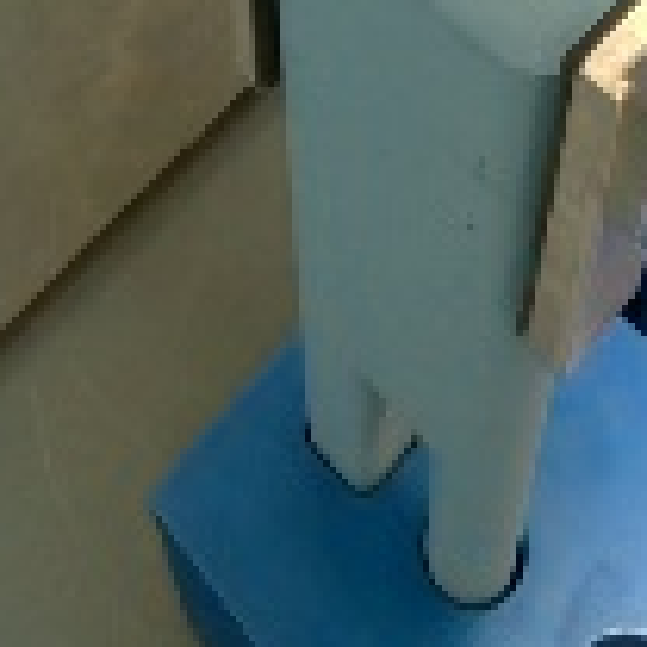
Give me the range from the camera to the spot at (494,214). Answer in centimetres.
Roughly 13 cm

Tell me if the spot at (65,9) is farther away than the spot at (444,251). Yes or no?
Yes

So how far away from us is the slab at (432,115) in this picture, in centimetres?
Roughly 13 cm

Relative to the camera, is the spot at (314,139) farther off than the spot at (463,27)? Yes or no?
Yes

